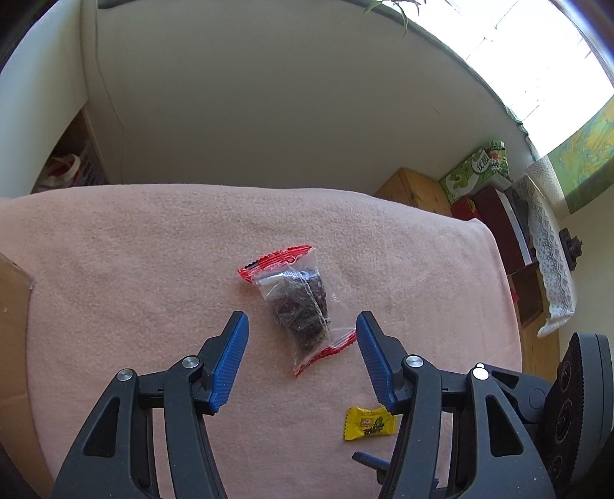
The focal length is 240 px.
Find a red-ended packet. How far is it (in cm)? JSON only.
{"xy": [318, 324], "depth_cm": 14.0}
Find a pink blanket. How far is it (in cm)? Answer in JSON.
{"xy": [133, 269], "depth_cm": 13.2}
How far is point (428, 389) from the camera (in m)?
0.06
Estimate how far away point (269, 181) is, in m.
0.70
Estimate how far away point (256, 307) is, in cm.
15.4
